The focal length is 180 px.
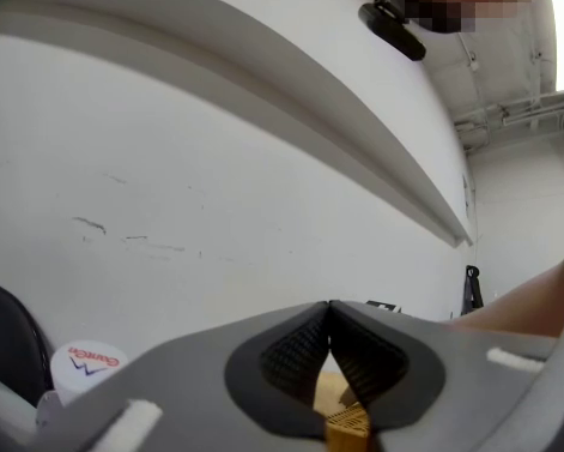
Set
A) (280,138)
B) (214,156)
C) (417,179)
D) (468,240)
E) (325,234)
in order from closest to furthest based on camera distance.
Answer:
(214,156)
(280,138)
(325,234)
(417,179)
(468,240)

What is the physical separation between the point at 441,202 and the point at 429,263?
0.440 metres

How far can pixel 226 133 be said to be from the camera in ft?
1.339

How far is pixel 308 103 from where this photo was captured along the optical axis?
0.488 meters

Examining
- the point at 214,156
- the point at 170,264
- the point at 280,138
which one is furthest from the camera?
the point at 280,138

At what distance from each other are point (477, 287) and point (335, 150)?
2559mm

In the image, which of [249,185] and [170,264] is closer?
[170,264]

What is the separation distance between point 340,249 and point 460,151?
239.5 cm

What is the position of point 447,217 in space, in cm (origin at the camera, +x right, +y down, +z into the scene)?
(128.0, -5.2, 104.8)

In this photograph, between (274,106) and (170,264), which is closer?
(170,264)

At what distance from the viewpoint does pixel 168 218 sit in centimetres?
34.8

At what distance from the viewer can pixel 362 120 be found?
48.4cm

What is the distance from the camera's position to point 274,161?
467mm

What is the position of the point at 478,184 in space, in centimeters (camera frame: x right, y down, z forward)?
(293.4, -62.2, 170.1)

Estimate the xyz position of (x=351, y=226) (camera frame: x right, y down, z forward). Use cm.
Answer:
(24.1, 0.1, 59.6)

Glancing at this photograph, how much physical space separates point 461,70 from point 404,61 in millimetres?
1123

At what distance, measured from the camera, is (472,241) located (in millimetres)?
1592

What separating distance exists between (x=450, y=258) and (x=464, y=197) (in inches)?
26.48

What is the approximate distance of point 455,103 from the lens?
124.4cm

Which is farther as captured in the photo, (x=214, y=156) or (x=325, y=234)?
(x=325, y=234)

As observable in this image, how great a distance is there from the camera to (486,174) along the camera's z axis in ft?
5.203

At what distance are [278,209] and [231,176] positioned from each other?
0.456 ft

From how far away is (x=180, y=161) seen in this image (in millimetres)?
361
